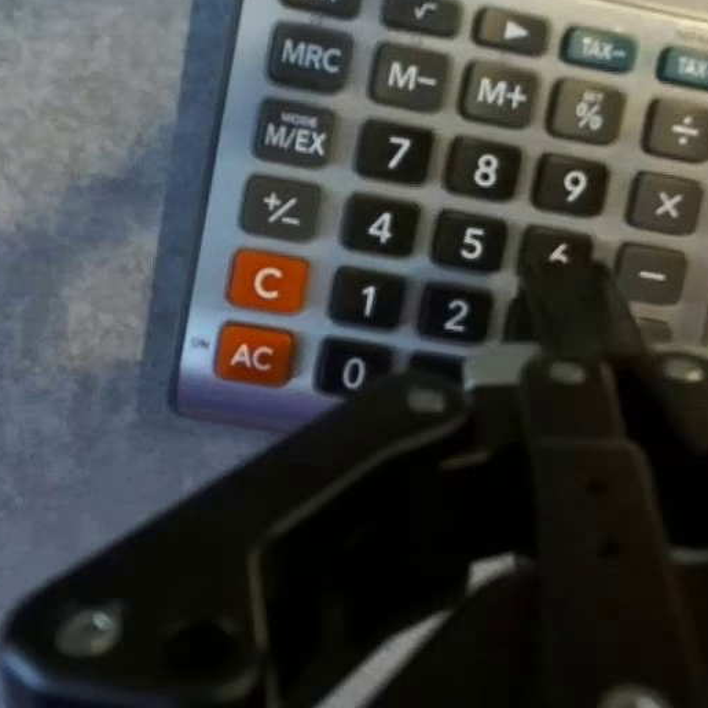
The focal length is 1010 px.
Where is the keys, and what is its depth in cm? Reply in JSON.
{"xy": [472, 241], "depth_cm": 19.2}
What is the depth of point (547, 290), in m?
0.154
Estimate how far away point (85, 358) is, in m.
0.200
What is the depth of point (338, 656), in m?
0.107
